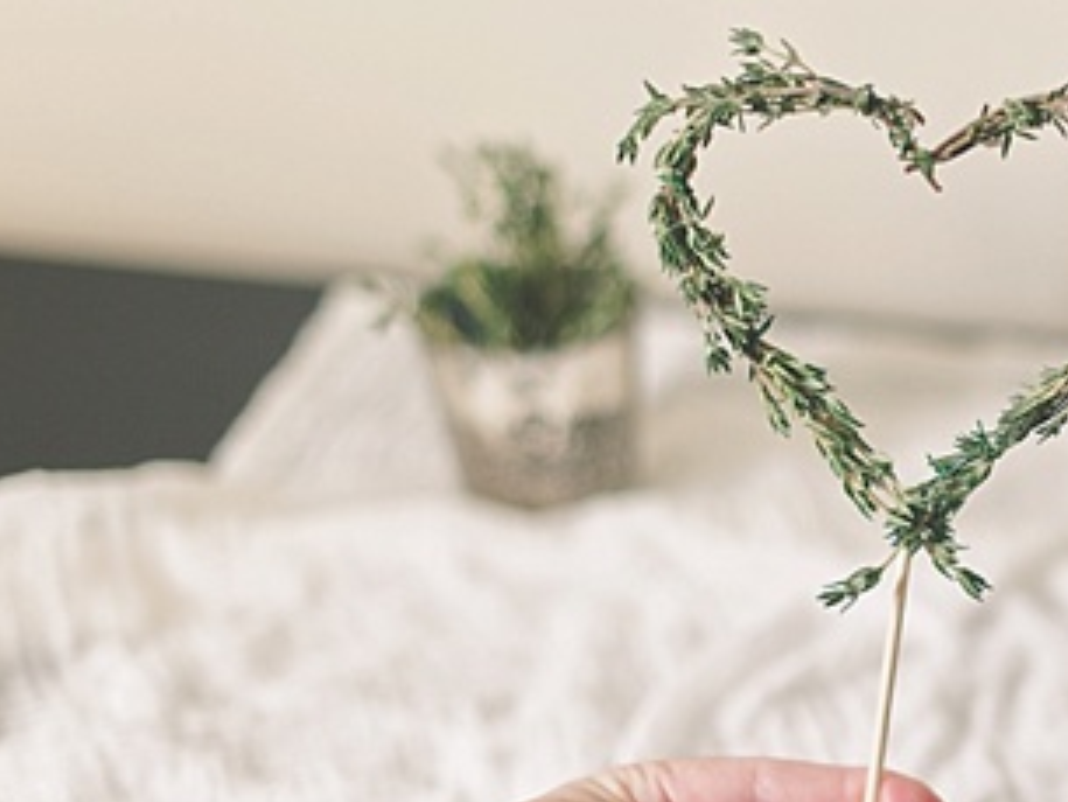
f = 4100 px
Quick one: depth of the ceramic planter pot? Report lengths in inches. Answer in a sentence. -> The distance from the camera to the ceramic planter pot is 42.8 inches.
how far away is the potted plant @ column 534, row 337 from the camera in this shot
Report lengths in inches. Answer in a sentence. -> By my estimate, the potted plant @ column 534, row 337 is 43.4 inches from the camera.
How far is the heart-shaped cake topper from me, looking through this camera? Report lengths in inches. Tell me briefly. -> The depth of the heart-shaped cake topper is 32.7 inches.
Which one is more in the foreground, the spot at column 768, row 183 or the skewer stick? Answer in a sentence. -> Comparing the spot at column 768, row 183 with the skewer stick, the nearer to the camera is the skewer stick.
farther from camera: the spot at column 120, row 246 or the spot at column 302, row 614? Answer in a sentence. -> Between the spot at column 120, row 246 and the spot at column 302, row 614, the one lying at greater depth is the spot at column 120, row 246.
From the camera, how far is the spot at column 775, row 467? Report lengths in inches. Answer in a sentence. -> From the lens, the spot at column 775, row 467 is about 44.0 inches away.
